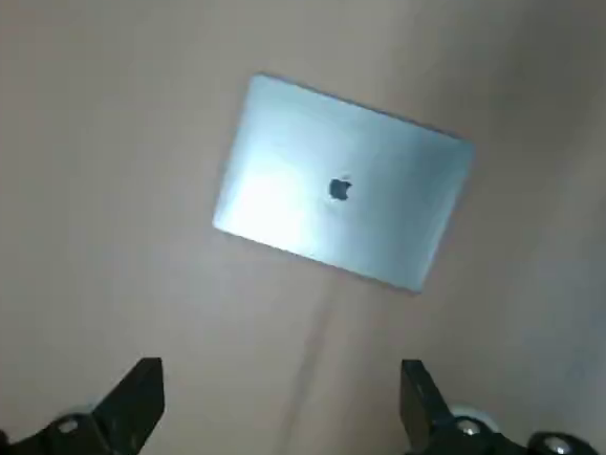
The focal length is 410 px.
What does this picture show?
A closed silver laptop with a dark apple logo lies on a plain surface, with two black gripper fingers at the bottom of the view.
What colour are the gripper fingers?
The gripper fingers are black.
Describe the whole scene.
A closed laptop lies at an angle on a smooth, plain beige-brown surface, with light reflecting off its cover. Two black gripper fingers reach in from the bottom left and bottom right. Nothing is held between them.
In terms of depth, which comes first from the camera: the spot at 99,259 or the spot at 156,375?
The spot at 156,375
